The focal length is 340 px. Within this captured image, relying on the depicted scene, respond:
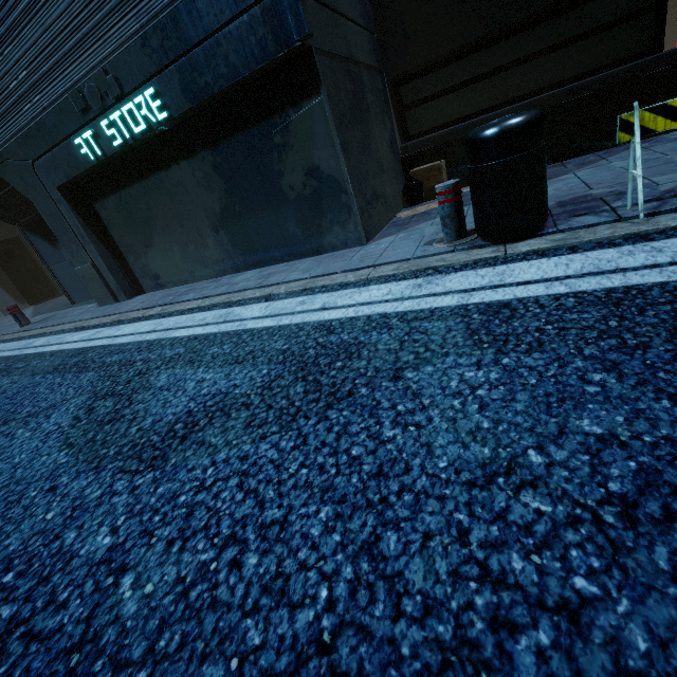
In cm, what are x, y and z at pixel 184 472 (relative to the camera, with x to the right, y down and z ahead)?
(-75, 65, 165)

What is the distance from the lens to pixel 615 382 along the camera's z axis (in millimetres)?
1322

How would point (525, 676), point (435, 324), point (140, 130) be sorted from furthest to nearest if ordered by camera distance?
point (140, 130) → point (435, 324) → point (525, 676)

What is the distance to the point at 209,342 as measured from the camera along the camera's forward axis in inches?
126

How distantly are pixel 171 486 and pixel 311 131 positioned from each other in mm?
4024

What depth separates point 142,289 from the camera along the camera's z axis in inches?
268

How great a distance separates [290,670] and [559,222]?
137 inches

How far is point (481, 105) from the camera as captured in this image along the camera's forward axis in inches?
230

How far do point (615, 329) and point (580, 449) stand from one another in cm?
79

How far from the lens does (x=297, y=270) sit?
14.6 feet

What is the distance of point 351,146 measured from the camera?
432 centimetres

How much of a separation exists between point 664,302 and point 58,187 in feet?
26.5

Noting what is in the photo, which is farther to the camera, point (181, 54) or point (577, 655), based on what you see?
point (181, 54)

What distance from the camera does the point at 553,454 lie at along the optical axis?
114cm

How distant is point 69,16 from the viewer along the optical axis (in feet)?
13.6

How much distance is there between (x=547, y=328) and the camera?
5.78 ft

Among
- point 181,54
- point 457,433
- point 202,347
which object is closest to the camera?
point 457,433

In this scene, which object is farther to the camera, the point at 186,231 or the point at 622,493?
the point at 186,231

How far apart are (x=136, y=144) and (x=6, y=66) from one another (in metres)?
2.17

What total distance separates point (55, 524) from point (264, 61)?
14.3 feet

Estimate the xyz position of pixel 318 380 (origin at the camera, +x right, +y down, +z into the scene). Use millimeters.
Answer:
(-116, 248, 2010)

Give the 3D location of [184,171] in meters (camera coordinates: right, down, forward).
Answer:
(-2.27, -2.46, 5.00)

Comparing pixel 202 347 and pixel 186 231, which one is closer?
pixel 202 347
